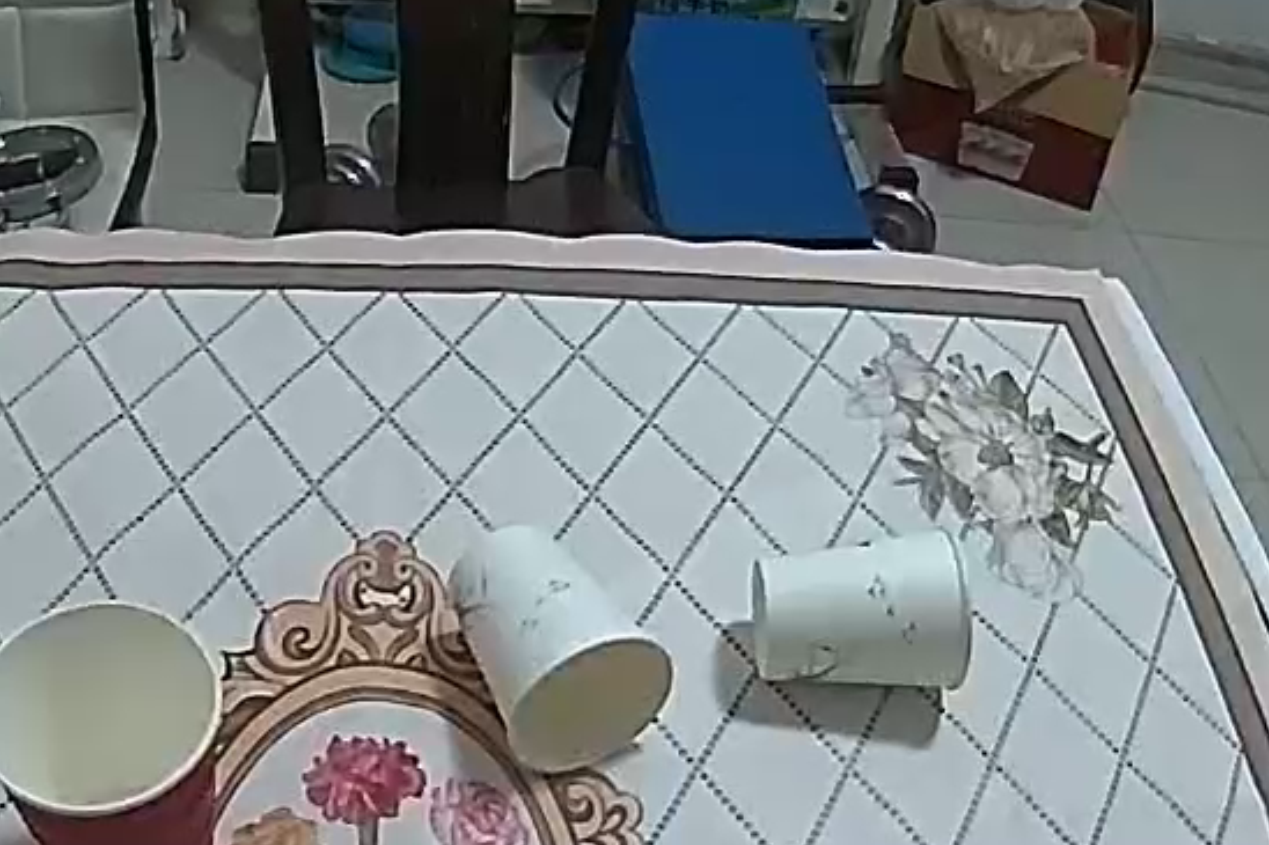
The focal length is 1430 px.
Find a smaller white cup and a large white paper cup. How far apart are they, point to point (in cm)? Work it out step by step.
Smaller white cup: pixel (837, 616), depth: about 60.4 cm
Large white paper cup: pixel (580, 681), depth: about 57.2 cm
Gap across the image: about 11.8 cm
Depth gap = 60.4 - 57.2 = 3.2 cm
Straight-line distance = sqrt(gap across the image^2 + depth gap^2) = sqrt(11.8^2 + 3.2^2) = 12.2 cm
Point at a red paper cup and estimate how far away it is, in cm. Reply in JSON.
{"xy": [91, 711], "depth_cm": 50.7}
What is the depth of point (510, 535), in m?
0.63
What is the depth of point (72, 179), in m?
1.45
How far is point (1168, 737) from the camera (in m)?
0.62
